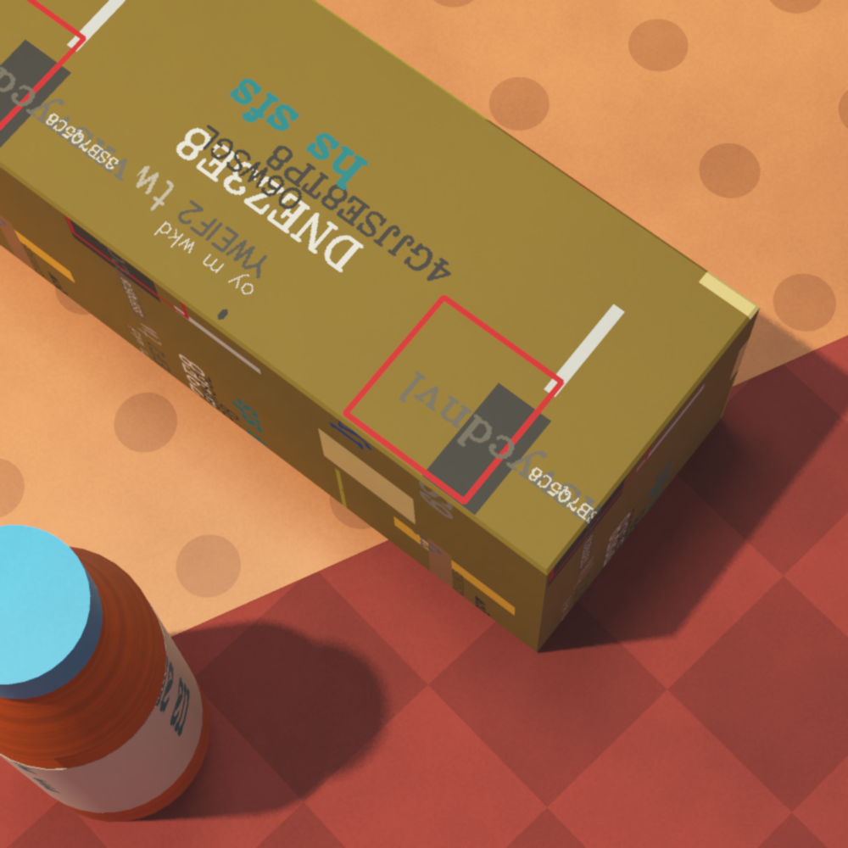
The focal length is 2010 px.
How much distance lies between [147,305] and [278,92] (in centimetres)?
5.8

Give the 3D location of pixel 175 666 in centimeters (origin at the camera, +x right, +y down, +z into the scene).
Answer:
(-5.3, 5.2, 42.7)

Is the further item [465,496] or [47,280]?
[47,280]

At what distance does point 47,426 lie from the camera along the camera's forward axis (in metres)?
0.509

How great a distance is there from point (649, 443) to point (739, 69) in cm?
15.3

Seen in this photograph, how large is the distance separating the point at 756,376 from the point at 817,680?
7.9cm

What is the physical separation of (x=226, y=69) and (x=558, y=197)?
0.082 meters

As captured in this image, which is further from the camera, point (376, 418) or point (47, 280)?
point (47, 280)

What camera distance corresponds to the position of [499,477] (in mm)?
426

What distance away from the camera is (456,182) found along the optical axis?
0.449 metres

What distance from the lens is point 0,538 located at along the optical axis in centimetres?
37.1

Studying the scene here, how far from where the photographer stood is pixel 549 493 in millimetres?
424

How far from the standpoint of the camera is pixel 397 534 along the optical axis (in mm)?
485

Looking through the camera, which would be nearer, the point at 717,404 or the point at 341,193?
the point at 341,193

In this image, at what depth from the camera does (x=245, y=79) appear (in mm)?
459

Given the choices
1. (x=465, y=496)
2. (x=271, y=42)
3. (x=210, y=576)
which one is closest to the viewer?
(x=465, y=496)

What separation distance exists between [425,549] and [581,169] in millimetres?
118

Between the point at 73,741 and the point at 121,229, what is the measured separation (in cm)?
11.9

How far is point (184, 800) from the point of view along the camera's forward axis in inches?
18.78

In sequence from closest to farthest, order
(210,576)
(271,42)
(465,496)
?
1. (465,496)
2. (271,42)
3. (210,576)

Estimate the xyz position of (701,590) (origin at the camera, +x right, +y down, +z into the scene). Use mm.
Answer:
(68, 41, 491)

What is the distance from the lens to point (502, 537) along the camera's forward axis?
42.1 centimetres

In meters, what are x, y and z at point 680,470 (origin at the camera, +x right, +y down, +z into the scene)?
(0.064, 0.012, 0.502)
